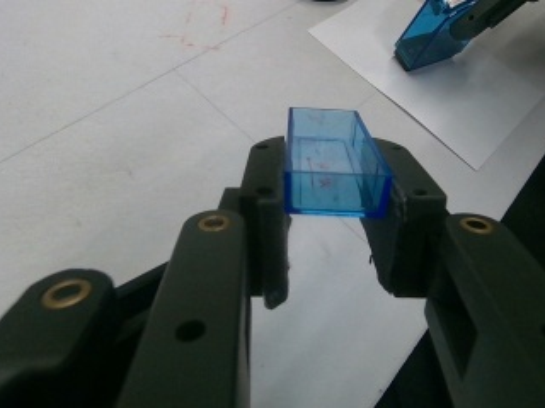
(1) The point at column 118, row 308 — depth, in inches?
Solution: 2.7
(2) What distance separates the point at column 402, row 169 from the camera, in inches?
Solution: 3.8
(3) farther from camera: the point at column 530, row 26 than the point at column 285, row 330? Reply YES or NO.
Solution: YES
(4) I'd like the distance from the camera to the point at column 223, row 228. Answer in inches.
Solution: 3.1
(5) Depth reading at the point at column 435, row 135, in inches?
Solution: 8.9
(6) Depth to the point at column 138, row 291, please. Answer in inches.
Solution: 3.1
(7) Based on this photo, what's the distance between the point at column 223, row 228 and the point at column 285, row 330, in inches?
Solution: 3.9
